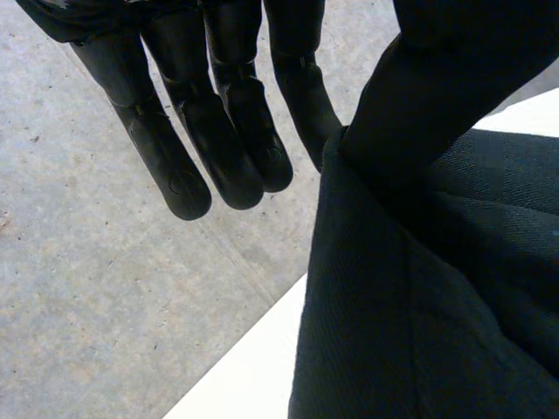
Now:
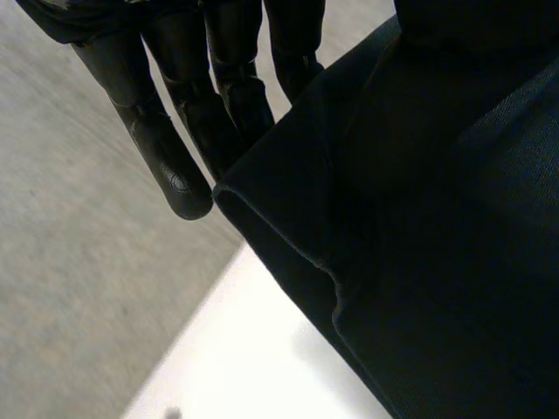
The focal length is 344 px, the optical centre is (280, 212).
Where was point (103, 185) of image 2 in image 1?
[165, 227]
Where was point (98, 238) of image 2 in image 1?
[149, 274]
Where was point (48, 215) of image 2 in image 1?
[114, 244]
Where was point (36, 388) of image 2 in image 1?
[60, 405]
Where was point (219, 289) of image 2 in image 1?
[245, 344]
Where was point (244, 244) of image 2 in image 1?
[274, 305]
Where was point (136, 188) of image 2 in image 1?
[192, 235]
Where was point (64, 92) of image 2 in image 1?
hidden
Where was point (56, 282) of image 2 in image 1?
[104, 306]
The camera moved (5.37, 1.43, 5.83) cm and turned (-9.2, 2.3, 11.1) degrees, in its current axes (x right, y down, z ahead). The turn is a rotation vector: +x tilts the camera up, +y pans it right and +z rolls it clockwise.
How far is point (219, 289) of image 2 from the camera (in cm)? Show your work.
In image 1: (245, 344)
Lens distortion: small
With the camera's turn undone = (245, 344) rotated by (9.2, -2.3, -11.1) degrees = (253, 290)
Shift in x = 253 − 219 = 34 px
Pixels from centre = 253 − 280 = -27 px
Depth = (focal length × move right − pixels from centre × move ahead) ÷ shift = (344 × 5.37 − (-27) × 5.83) ÷ 34 = (1847.28 − (-157.41)) ÷ 34 = 2004.69 ÷ 34 = 59.0 cm
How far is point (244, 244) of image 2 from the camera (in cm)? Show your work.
In image 1: (274, 305)
Lens distortion: small
With the camera's turn undone = (274, 305) rotated by (9.2, -2.3, -11.1) degrees = (273, 249)
Shift in x = 273 − 244 = 29 px
Pixels from centre = 273 − 280 = -7 px
Depth = (focal length × move right − pixels from centre × move ahead) ÷ shift = (344 × 5.37 − (-7) × 5.83) ÷ 29 = (1847.28 − (-40.81)) ÷ 29 = 1888.09 ÷ 29 = 65.1 cm
